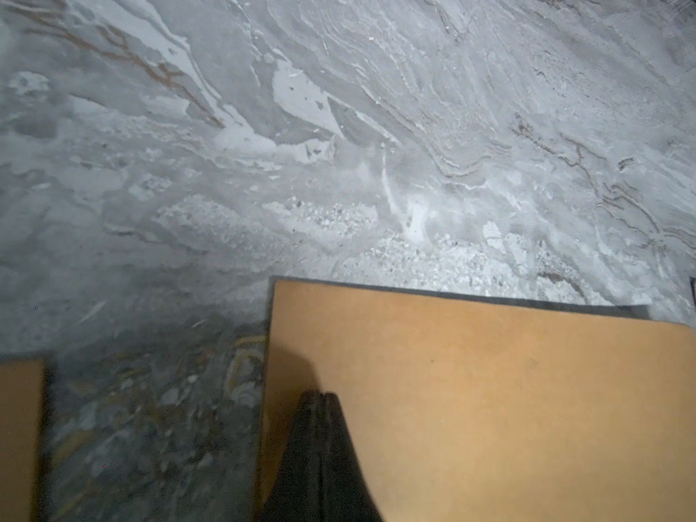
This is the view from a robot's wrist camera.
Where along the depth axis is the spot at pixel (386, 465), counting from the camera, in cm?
9.8 centimeters
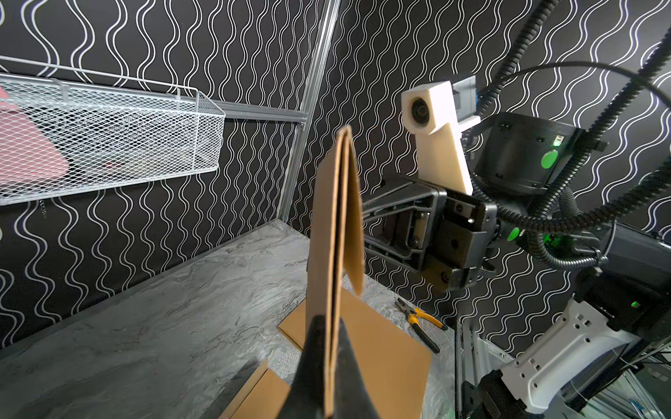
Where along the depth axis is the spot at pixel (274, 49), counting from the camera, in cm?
65.4 centimeters
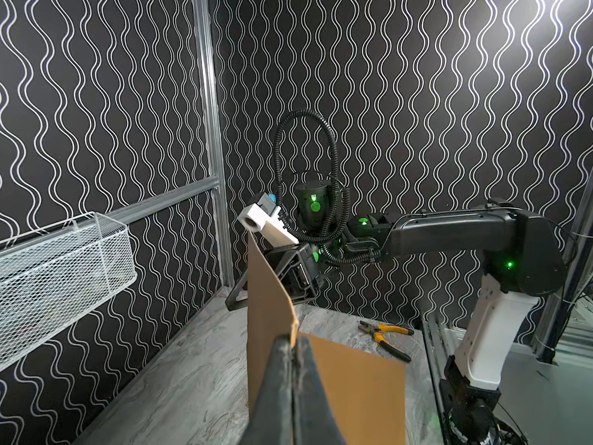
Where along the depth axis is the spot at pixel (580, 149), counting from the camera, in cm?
53.8 centimeters
